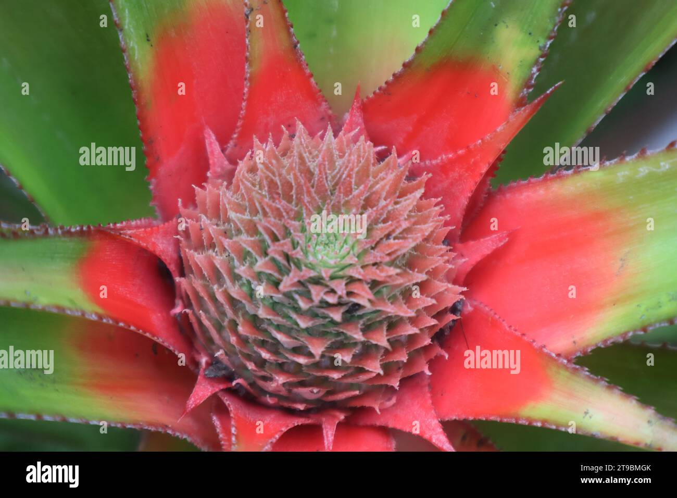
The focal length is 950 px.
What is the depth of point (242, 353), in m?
0.241
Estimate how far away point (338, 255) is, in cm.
22.5
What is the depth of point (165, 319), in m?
0.249
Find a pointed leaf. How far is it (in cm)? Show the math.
Position in the image: (471, 167)
Edges: (440, 198), (552, 89)
Apparent size = √((552 - 440)² + (198 - 89)²) = 156 px
Actual size ≈ 4.2 cm
Depth = focal length · actual size / apparent size = 950 · 4.2 / 156 = 25.6 cm
